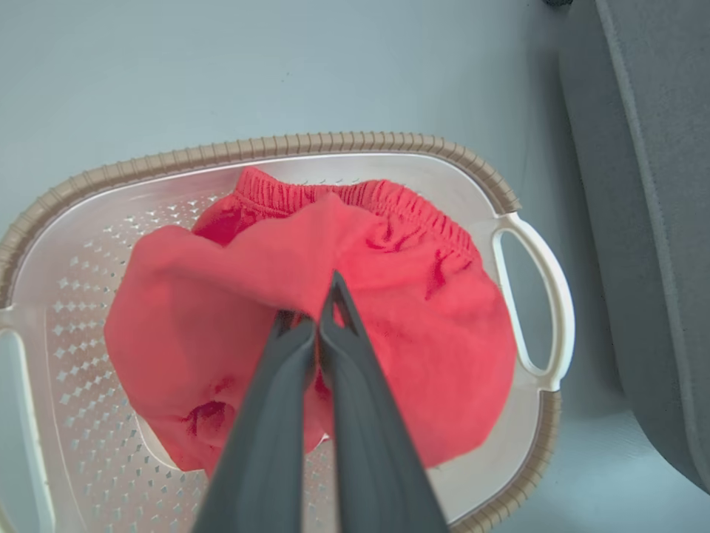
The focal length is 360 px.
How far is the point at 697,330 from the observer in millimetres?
313

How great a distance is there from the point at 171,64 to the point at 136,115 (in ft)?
0.207

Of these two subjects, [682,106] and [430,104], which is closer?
[682,106]

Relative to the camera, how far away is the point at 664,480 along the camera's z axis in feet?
1.558

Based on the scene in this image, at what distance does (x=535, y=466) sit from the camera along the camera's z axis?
0.229 metres

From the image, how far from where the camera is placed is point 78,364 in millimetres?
190

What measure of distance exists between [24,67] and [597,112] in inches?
22.01

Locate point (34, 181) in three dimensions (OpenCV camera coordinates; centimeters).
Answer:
(-27.4, -7.2, 28.0)

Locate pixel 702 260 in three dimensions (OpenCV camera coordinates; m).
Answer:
(0.284, -0.005, 0.306)

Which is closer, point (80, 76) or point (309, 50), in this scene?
point (80, 76)

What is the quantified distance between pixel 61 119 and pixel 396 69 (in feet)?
1.139

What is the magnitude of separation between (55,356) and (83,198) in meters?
0.086

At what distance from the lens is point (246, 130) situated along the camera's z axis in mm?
346

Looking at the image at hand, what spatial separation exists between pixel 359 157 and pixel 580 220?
1.285 feet

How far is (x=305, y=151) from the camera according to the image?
0.202 meters

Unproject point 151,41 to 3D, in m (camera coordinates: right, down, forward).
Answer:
(-0.197, -0.220, 0.325)

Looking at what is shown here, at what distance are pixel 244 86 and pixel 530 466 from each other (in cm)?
39.5

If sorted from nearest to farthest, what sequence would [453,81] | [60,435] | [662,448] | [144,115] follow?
[60,435], [144,115], [662,448], [453,81]

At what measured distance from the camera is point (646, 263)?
0.351m

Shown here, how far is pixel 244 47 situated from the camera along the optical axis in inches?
14.02

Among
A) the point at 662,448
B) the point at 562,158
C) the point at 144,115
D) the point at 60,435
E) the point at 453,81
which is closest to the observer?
the point at 60,435

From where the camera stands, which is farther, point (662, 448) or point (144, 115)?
point (662, 448)

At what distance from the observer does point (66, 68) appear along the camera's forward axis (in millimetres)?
297
